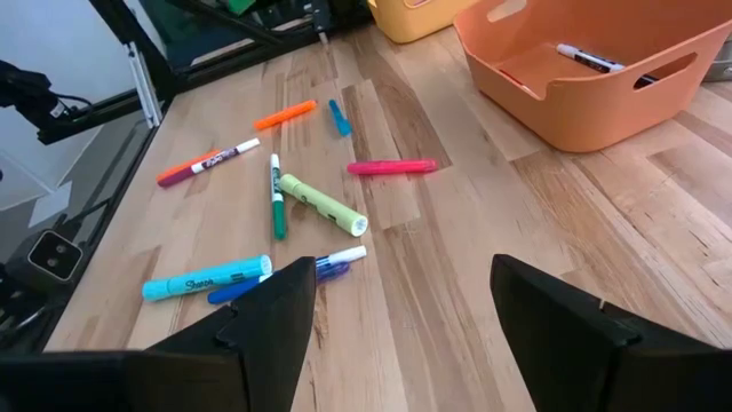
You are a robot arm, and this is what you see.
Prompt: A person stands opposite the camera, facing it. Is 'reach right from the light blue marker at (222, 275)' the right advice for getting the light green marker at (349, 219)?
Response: no

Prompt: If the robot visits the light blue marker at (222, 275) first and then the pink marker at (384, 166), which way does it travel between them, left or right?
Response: right

